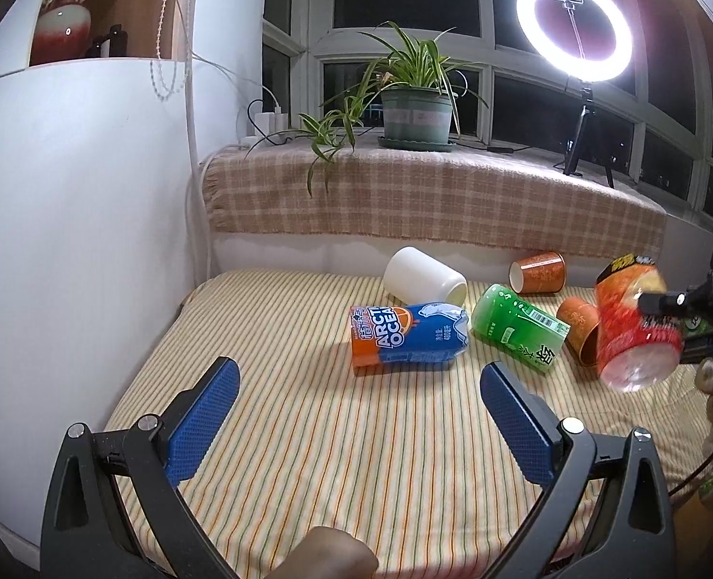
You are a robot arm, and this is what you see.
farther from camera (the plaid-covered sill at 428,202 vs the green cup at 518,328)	the plaid-covered sill
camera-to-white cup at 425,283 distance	350 mm
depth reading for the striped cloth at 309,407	264 mm
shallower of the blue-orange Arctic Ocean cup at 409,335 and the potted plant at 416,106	the blue-orange Arctic Ocean cup
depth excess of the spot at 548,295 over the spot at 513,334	124 mm
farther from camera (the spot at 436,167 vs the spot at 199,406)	the spot at 436,167
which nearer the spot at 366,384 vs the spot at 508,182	the spot at 366,384
